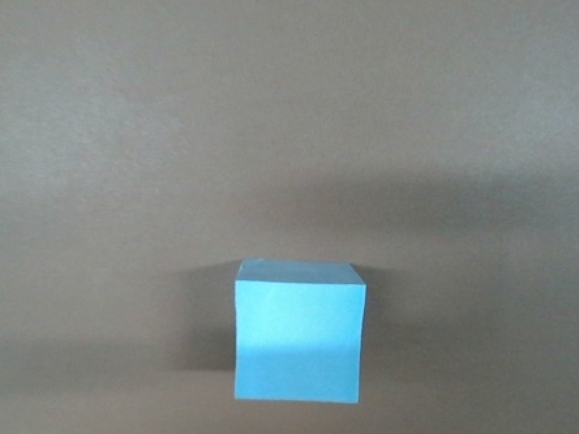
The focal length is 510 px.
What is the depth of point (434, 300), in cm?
29.4
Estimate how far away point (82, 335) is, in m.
0.30
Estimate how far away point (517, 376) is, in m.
0.30
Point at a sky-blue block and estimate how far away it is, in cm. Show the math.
Pixel: (297, 308)
Endpoints: (236, 328), (361, 333)
Span in pixels = √((361 - 236)² + (333 - 328)²) = 125 px
True span ≈ 5.8 cm
Distance from the camera = focal length × true span / span in pixels = 510 × 5.8 / 125 = 23.7 cm
